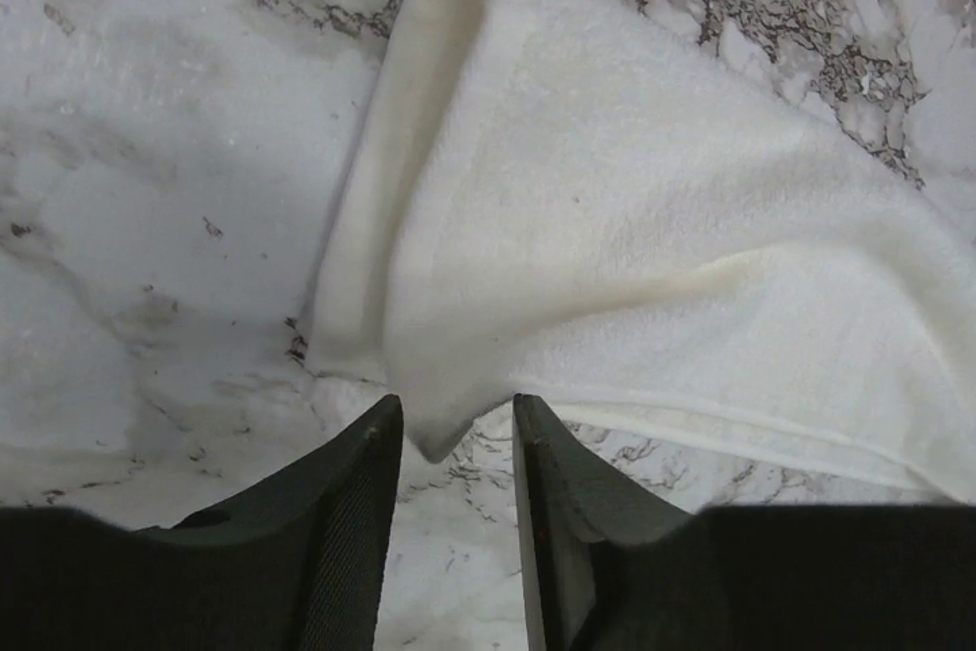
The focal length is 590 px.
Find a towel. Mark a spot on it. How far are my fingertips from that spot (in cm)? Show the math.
Where the fingertips would meet: at (456, 406), depth ≈ 14.9 cm
Towel: at (625, 244), depth ≈ 21.1 cm
Forward = object depth − fingertip depth = 21.1 − 14.9 = 6.2 cm
Right of the fingertips ≈ 5.8 cm
Down from the fingertips ≈ -5.0 cm
Distance = √(forward² + right² + down²) = √(6.2² + 5.8² + (-5.0)²) = 9.9 cm
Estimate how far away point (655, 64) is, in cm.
19.6
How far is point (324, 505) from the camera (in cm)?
8.0
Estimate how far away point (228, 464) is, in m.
0.172
